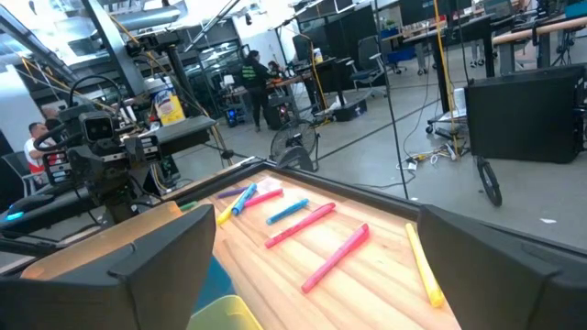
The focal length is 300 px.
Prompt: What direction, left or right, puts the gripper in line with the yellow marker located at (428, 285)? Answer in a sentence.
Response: Relative to the end effector, the yellow marker located at (428, 285) falls on the right.

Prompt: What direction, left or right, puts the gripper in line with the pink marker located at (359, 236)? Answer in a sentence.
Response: Relative to the end effector, the pink marker located at (359, 236) falls on the right.

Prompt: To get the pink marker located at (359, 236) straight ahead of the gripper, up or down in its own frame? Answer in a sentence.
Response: For pointing at the pink marker located at (359, 236), the required vertical shift in the gripper frame is down.

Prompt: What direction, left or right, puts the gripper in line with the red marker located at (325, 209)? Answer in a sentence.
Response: Relative to the end effector, the red marker located at (325, 209) falls on the right.

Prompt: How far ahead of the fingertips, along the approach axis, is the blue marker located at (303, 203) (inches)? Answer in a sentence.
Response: Moving straight along its axis, the tool tip reaches the level of the blue marker located at (303, 203) after 15.6 in.

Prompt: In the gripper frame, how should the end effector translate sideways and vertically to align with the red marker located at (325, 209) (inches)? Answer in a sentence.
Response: Aligning the claw with the red marker located at (325, 209) in the gripper's frame takes 1.9 in to the right and 7.4 in down.

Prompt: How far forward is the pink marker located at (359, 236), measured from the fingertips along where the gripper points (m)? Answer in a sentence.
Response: For the fingertips to be even with the pink marker located at (359, 236), the arm must advance 0.250 m.

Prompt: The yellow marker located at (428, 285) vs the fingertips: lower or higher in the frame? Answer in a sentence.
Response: The yellow marker located at (428, 285) is lower in the frame.

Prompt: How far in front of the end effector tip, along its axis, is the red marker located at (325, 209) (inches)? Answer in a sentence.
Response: Along the tool axis, the red marker located at (325, 209) sits beyond the tool tip by 13.8 in.

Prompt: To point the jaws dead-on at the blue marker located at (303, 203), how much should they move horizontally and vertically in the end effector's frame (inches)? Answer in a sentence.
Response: To line the gripper up with the blue marker located at (303, 203) in its own frame, it should move 0.5 in to the right and 7.9 in down.

